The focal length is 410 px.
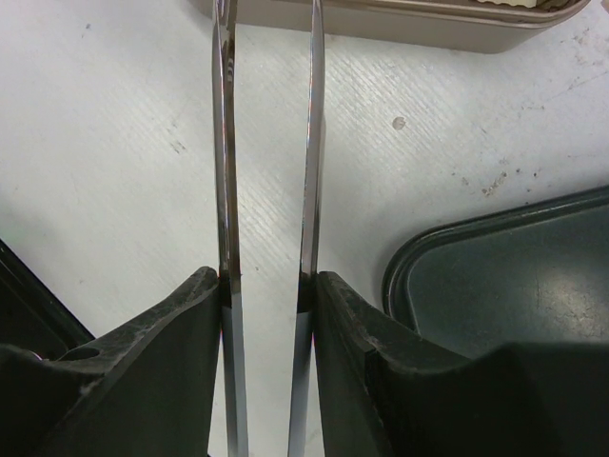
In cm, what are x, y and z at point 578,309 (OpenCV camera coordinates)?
(15.3, 4.6, 24.1)

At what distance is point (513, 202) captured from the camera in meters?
0.232

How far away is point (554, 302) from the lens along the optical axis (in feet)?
0.791

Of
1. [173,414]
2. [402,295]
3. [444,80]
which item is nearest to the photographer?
[173,414]

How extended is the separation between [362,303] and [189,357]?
4.5 centimetres

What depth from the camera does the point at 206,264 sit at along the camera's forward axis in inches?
10.11

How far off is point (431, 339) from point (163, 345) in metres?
0.206

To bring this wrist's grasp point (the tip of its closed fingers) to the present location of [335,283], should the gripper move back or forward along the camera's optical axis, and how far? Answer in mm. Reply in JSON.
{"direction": "back", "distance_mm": 24}

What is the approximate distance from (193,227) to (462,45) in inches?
6.97

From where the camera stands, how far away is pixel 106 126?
243 mm

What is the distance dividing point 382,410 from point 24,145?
0.927 ft

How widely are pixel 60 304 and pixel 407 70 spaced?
26.7cm

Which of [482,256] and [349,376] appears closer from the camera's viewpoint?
[349,376]

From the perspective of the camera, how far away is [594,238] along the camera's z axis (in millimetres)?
231

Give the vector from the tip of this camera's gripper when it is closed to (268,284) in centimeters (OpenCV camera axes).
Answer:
(-0.9, 1.6, 10.7)

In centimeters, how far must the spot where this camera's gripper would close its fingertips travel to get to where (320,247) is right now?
10.1

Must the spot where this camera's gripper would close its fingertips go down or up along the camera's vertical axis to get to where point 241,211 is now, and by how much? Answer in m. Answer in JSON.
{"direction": "up", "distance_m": 0.028}

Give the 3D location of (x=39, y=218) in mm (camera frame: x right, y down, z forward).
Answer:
(-176, -7, 261)

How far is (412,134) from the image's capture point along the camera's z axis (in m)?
0.229

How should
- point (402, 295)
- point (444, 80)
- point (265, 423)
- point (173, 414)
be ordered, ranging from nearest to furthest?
point (173, 414) → point (444, 80) → point (402, 295) → point (265, 423)

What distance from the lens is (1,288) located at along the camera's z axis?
26.7 centimetres

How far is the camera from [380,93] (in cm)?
22.6

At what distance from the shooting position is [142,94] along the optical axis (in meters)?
0.237

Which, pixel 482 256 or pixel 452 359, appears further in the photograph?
pixel 482 256

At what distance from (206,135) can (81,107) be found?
82 millimetres

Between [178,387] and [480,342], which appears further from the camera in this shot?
[480,342]

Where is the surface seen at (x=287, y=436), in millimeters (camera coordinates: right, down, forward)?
(-11, 140, 277)
